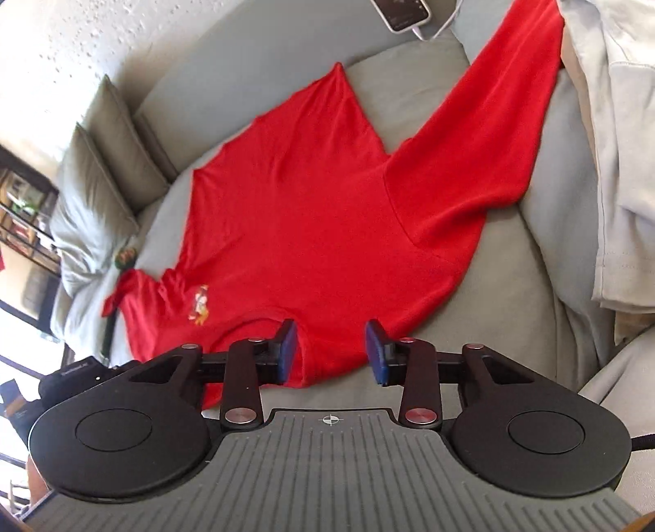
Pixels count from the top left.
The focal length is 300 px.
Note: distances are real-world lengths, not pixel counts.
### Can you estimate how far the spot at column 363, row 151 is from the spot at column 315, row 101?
211 millimeters.

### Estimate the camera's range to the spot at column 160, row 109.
709 millimeters.

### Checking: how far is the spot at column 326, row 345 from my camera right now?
211 millimeters.

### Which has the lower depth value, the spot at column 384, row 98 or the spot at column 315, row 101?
The spot at column 384, row 98.

